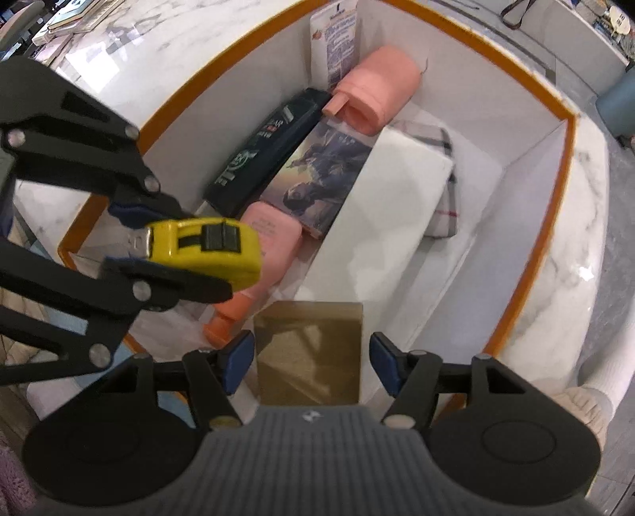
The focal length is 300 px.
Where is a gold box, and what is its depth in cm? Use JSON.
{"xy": [310, 353], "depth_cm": 12.9}
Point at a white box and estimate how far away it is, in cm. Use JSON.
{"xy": [532, 79], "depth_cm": 14.7}
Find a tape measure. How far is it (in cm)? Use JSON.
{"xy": [206, 248], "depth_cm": 10.3}
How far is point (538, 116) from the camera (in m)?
0.17
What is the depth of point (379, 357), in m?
0.12
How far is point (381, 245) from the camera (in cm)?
19.7
